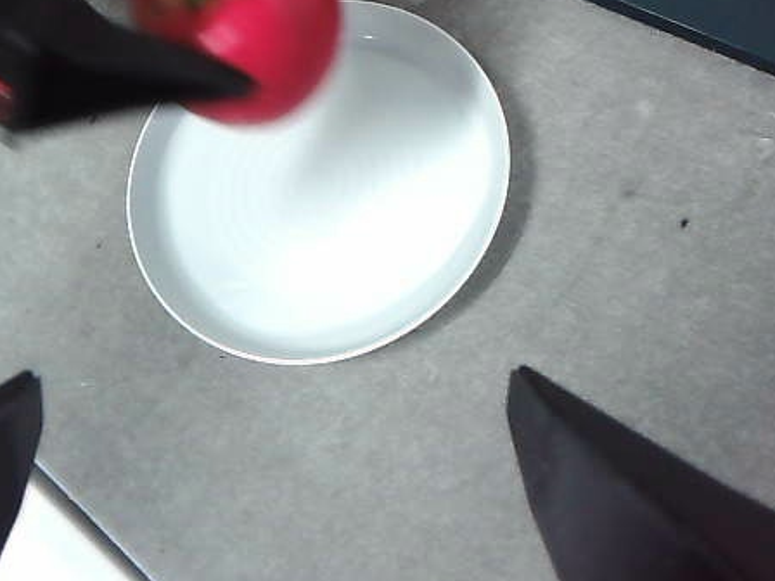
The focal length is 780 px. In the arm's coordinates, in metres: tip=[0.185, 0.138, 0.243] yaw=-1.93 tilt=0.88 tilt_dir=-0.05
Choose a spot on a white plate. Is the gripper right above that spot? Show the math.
White plate: at (301, 239)
Where the gripper would land: (462, 513)
Offset right in the image ≈ -0.062 m
Offset up in the image ≈ 0.122 m
Image right, in the arm's axes = (cos(yaw), sin(yaw)) = (cos(-1.93), sin(-1.93)) = (-0.352, -0.936)
Image up, in the arm's axes = (-sin(yaw), cos(yaw)) = (0.936, -0.352)
Move = offset right * image right + offset up * image up = -0.062 * (-0.352, -0.936) + 0.122 * (0.936, -0.352) = (0.136, 0.015) m
Target = tip + move = (0.185, 0.138) + (0.136, 0.015) = (0.321, 0.153) m
Length of the move = sqrt(0.136^2 + 0.015^2) = 0.137 m
Lined up (within 0.02 m)? 0.137 >= 0.02, so no
